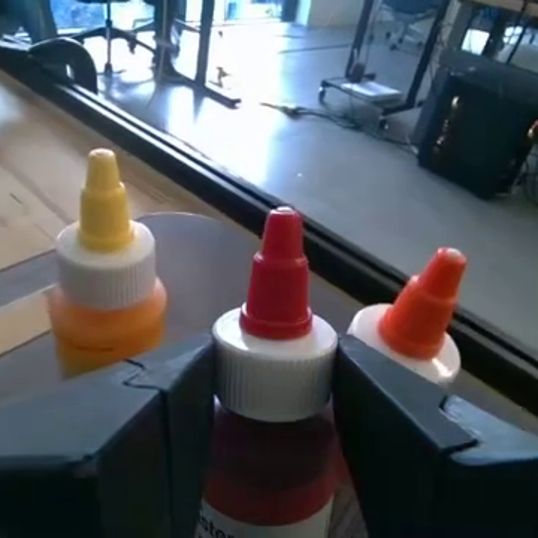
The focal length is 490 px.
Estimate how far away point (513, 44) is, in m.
2.889
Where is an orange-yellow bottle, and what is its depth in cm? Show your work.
Pixel: (108, 298)
Opposite edges: (58, 268), (154, 247)
Size in the image = √((154 − 58)² + (268 − 247)²) = 98 px
Real size ≈ 2.6 cm
Distance = focal length × real size ÷ size in the image = 490 × 2.6 ÷ 98 = 13.0 cm
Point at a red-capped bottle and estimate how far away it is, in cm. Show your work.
Pixel: (271, 480)
Opposite edges: (217, 370), (330, 379)
Size in the image = √((330 − 217)² + (379 − 370)²) = 113 px
Real size ≈ 2.3 cm
Distance = focal length × real size ÷ size in the image = 490 × 2.3 ÷ 113 = 10.0 cm
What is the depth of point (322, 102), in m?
3.197
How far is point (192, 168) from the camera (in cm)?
36.4
